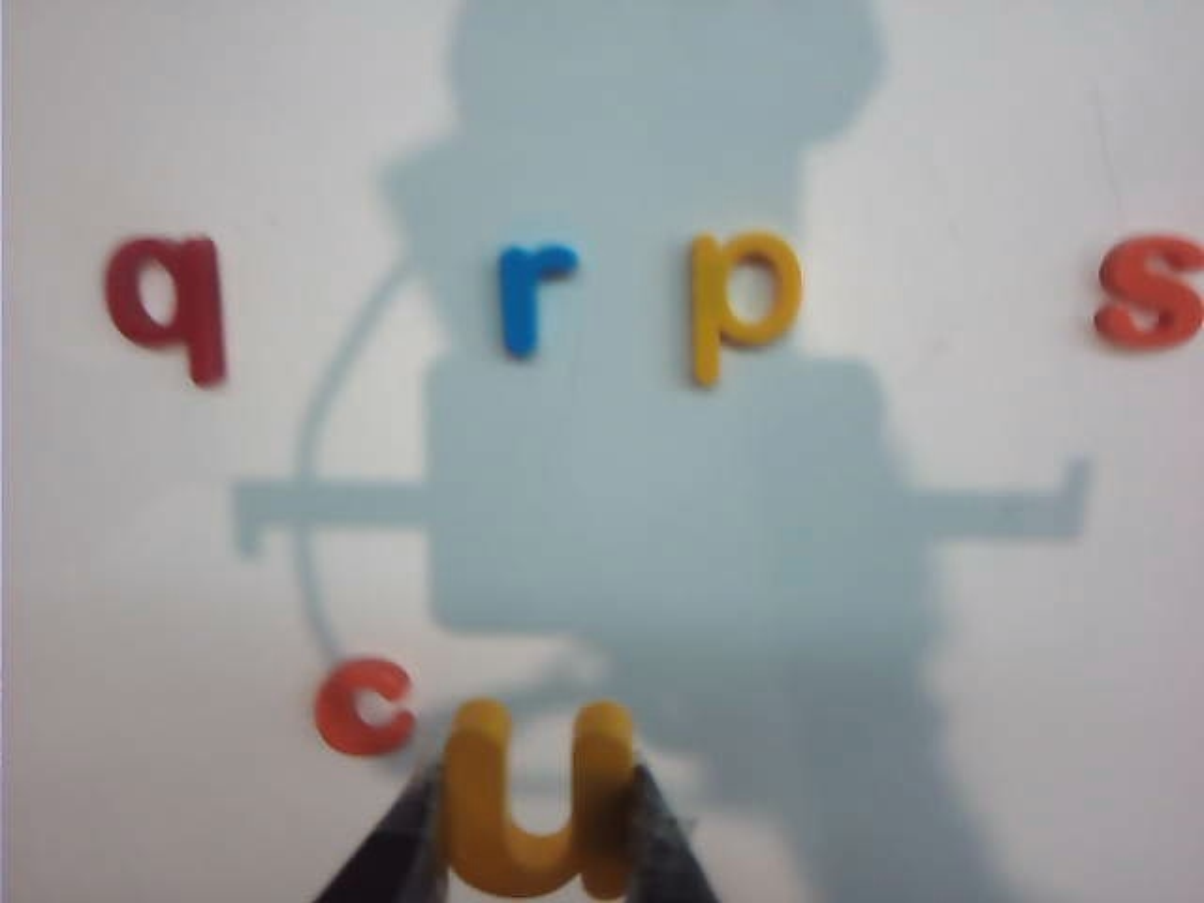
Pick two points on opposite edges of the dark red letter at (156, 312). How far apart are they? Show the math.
Actual size ≈ 2.4 cm
Edge pixels: (111, 316), (218, 308)
Apparent size = √((218 − 111)² + (316 − 308)²) = 107 px
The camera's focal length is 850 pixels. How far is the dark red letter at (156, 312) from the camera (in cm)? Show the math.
Distance from the camera = focal length × actual size / apparent size = 850 × 2.4 / 107 = 19.1 cm
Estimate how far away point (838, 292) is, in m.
0.18
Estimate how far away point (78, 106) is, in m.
0.18
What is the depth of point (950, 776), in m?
0.21
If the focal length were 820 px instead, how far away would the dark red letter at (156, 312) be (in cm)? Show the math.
Distance from the camera = focal length × actual size / apparent size = 820 × 2.4 / 107 = 18.4 cm
